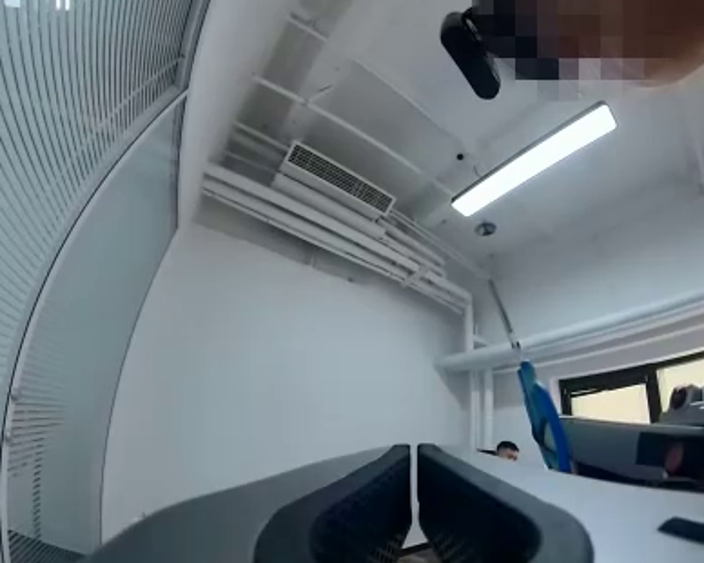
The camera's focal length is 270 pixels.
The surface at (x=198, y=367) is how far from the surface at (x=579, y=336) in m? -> Roughly 2.80 m.
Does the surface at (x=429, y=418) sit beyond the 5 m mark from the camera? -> no
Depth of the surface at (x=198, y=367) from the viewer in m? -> The depth is 1.78 m.
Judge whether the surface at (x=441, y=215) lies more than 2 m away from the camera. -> yes
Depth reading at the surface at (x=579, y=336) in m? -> It's 1.60 m away.
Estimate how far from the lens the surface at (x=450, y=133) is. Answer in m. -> Somewhere near 1.84 m.
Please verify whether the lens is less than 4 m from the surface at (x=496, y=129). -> yes
